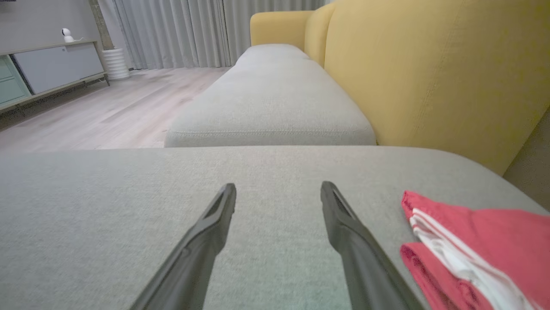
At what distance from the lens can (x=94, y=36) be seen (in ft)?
8.354

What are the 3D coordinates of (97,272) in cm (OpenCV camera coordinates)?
(-14.7, 8.2, 16.9)

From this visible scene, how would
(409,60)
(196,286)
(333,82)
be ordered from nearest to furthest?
(196,286)
(409,60)
(333,82)

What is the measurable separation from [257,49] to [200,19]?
71.45 inches

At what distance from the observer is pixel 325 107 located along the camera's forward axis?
0.582 m

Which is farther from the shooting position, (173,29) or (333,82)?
(173,29)

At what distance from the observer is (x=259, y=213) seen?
222 mm

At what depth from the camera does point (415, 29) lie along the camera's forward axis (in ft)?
1.409

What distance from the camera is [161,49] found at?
3235 millimetres

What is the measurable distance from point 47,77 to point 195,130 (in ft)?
7.644

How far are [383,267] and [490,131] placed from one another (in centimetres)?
60.6

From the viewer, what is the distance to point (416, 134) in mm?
481

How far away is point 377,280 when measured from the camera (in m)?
0.060

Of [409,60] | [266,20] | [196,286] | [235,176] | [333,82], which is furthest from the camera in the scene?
[266,20]

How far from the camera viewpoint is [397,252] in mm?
187

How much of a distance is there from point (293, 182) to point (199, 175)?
0.125 m

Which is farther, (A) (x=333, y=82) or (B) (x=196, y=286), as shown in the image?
(A) (x=333, y=82)

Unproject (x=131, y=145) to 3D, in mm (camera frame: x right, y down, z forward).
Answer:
(-825, -155, 1197)

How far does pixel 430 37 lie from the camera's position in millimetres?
397

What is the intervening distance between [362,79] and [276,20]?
2.123m

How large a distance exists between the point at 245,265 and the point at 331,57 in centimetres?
125.4

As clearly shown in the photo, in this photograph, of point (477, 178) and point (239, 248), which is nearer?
point (239, 248)

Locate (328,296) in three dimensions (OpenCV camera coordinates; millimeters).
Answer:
(40, 92, 157)
